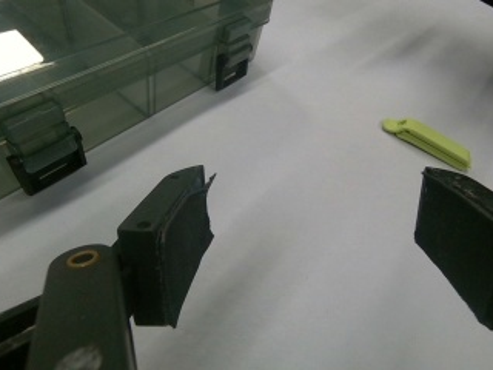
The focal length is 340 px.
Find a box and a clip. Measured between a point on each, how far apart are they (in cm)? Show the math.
Box: pixel (68, 85), depth ≈ 13.1 cm
Clip: pixel (429, 142), depth ≈ 23.3 cm
Offset in the image plane ≈ 18.8 cm
Depth offset = 23.3 − 13.1 = 10.2 cm
Distance = √(offset in the image plane² + depth offset²) = √(18.8² + 10.2²) = 21.4 cm
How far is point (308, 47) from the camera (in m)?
0.280
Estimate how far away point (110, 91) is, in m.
0.150
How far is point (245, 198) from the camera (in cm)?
17.6
